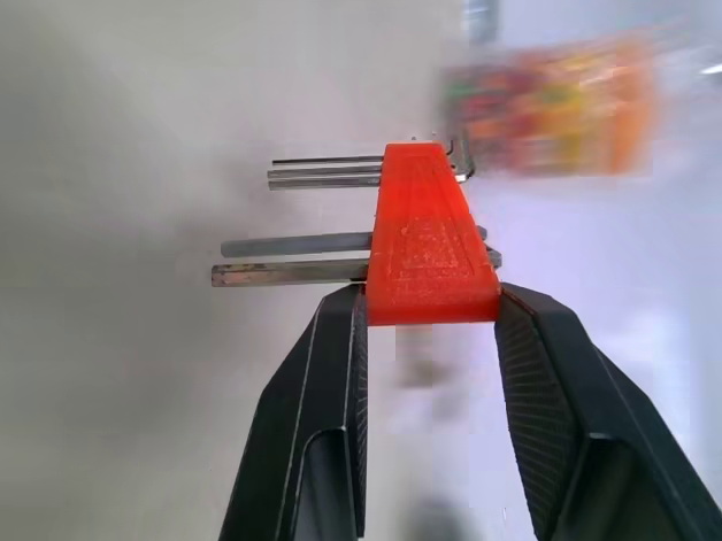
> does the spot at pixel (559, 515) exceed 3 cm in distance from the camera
Yes
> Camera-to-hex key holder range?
9.9 cm
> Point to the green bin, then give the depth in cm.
This image doesn't seem to have a green bin in it.
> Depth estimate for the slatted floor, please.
I'd need a view that shows the slatted floor, and this one doesn't.
